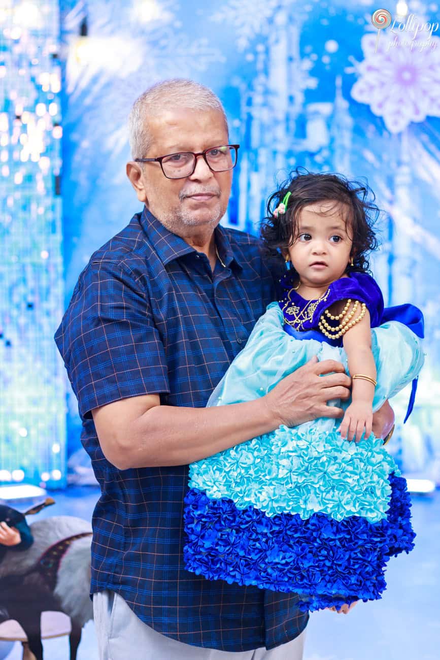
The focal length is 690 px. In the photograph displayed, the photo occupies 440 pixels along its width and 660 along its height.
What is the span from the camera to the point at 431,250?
3.80 meters

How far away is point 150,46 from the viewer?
3656mm

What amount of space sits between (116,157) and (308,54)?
3.81 feet

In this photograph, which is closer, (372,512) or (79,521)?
(372,512)

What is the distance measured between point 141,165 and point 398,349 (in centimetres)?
79

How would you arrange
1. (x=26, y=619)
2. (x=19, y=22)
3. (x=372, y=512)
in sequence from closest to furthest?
(x=372, y=512) < (x=26, y=619) < (x=19, y=22)

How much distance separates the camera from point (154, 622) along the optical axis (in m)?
1.56

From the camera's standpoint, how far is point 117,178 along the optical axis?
3.74 metres

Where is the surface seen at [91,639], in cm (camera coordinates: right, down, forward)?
(-57, 137, 305)

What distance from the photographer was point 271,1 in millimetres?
3629

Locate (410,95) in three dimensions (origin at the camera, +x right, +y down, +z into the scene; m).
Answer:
(1.02, -1.26, 3.69)

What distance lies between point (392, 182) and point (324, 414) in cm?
260

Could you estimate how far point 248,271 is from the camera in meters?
1.91

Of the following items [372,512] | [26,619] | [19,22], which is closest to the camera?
[372,512]

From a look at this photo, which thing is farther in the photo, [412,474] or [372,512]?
[412,474]

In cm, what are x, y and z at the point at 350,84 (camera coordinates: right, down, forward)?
(70, -132, 371)

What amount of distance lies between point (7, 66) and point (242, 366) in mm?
2692

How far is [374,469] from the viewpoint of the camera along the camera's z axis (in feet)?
4.72

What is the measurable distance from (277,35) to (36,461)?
2593mm

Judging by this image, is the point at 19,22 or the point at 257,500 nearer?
the point at 257,500

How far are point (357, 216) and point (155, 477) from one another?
2.70ft

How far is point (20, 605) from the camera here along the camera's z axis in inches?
119

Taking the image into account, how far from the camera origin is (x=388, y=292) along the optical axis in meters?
3.82
